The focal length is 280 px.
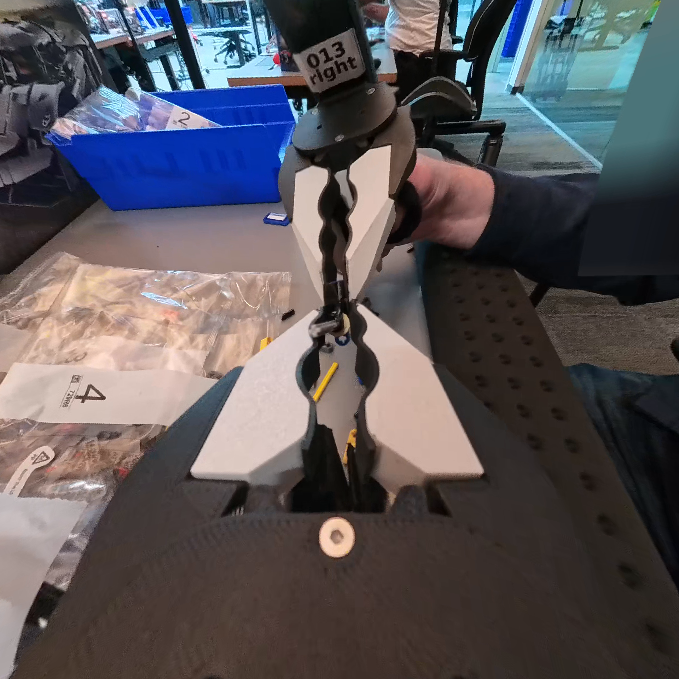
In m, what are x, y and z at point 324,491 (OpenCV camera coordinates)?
(-0.009, 0.095, 0.179)

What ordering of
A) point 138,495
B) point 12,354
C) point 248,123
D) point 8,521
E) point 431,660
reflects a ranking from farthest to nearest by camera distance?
point 248,123 → point 12,354 → point 8,521 → point 138,495 → point 431,660

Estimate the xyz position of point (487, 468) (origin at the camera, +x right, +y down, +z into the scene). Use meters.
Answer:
(0.033, 0.029, 0.064)

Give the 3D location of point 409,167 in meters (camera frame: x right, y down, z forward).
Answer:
(0.040, -0.099, 0.164)

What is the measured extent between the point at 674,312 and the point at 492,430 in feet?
5.85

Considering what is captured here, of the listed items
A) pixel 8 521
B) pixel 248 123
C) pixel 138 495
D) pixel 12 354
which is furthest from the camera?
pixel 248 123

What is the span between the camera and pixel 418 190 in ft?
0.70

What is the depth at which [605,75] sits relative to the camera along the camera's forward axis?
3.12m

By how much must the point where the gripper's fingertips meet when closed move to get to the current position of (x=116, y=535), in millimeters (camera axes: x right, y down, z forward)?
(-42, 52, -99)

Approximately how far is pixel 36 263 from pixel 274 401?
482 millimetres

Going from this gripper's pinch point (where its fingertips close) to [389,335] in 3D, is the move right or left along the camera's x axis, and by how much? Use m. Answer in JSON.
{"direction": "right", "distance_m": 0.019}

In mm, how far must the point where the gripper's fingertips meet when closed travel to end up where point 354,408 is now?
103

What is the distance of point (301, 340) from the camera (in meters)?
0.11

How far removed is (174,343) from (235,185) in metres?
0.27

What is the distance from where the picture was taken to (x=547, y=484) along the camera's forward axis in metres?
0.06

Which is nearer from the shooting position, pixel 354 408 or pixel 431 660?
pixel 431 660

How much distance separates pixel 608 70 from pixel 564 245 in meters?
4.83

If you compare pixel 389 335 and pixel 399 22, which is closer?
pixel 389 335

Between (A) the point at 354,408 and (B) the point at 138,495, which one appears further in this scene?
(A) the point at 354,408

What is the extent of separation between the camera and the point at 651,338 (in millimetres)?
1120

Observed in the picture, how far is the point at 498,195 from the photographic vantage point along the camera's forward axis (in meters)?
0.26

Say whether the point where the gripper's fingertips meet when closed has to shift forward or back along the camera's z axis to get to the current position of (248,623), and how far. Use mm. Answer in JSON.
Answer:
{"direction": "back", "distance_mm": 111}

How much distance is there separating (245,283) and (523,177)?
0.29 m

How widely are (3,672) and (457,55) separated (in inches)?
85.50

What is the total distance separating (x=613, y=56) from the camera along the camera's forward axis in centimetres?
307.8

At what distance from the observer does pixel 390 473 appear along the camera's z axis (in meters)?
0.07

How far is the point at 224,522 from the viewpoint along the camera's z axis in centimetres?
5.1
